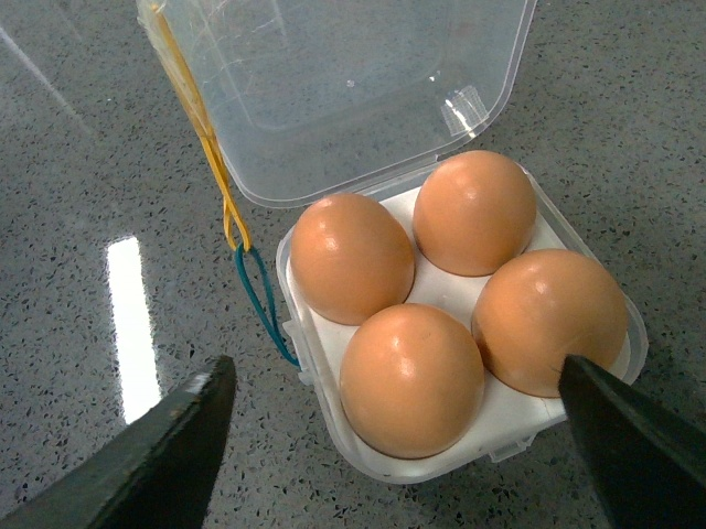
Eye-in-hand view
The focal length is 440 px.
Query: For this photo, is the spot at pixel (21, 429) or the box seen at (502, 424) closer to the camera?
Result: The box seen at (502, 424).
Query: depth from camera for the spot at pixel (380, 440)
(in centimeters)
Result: 12.0 centimeters.
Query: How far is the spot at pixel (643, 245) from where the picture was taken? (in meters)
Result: 0.185 meters.
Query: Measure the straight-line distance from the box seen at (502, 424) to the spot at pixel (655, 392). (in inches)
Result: 2.8 inches.
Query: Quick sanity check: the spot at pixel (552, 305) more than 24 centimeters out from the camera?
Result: Nope.
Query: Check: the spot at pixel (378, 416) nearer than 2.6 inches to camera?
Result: Nope.
